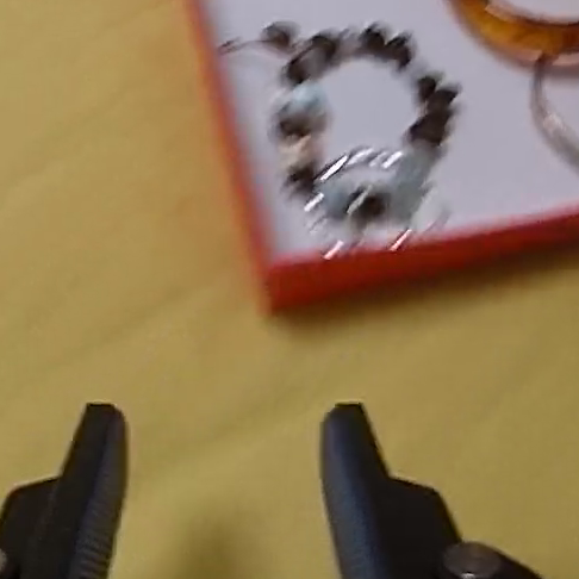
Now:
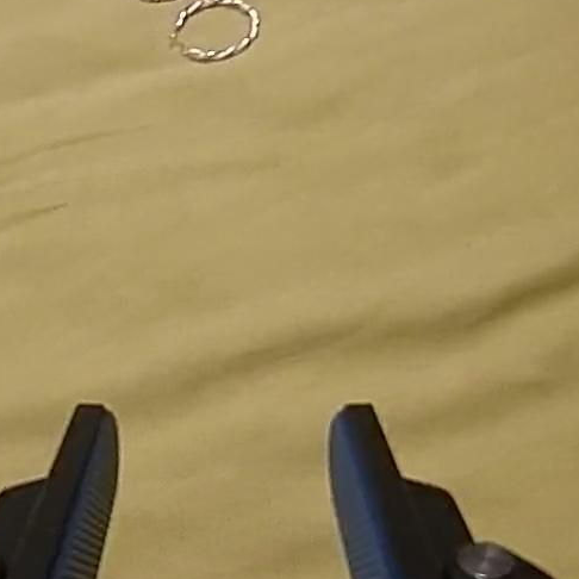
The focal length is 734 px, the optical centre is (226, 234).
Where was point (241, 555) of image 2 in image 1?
out of view
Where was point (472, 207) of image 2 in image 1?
out of view
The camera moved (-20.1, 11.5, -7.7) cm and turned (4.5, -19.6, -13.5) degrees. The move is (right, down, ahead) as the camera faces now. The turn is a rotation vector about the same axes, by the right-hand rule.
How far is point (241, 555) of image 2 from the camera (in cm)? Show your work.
In image 1: out of view, so can't triangulate
Depth by eye ~ 20.3 cm
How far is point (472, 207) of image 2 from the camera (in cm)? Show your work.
In image 1: out of view, so can't triangulate
Depth by eye ~ 25.1 cm
